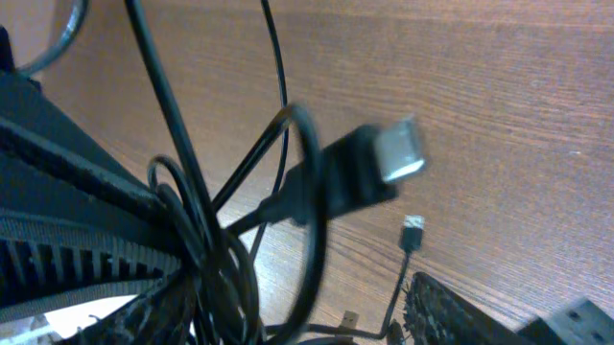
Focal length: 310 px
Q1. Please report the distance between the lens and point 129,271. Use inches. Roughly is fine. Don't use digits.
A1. four inches

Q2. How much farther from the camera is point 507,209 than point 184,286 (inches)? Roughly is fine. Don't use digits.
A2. eight inches

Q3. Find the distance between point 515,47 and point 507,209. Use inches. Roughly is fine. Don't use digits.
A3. six inches

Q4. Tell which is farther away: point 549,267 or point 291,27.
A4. point 291,27

